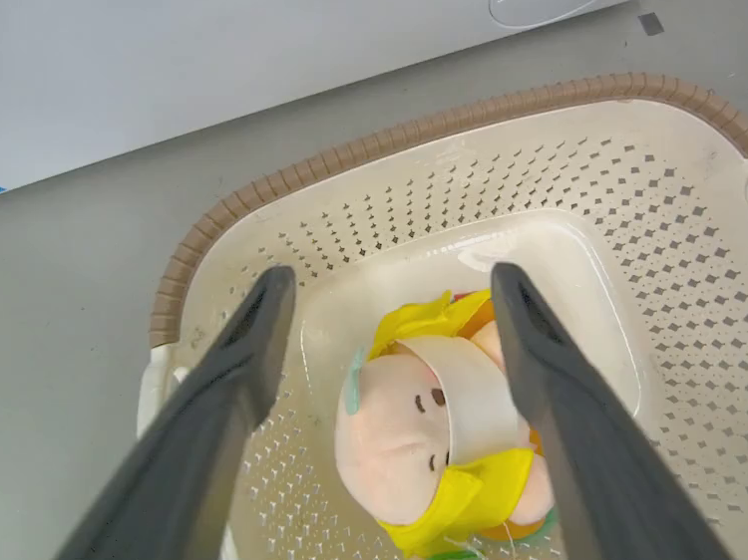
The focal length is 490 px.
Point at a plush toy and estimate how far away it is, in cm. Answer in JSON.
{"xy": [443, 468], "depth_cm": 20.5}
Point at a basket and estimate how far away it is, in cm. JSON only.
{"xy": [584, 179], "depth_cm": 30.1}
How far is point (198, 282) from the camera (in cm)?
22.2
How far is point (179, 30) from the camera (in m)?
0.259
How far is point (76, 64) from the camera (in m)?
0.259
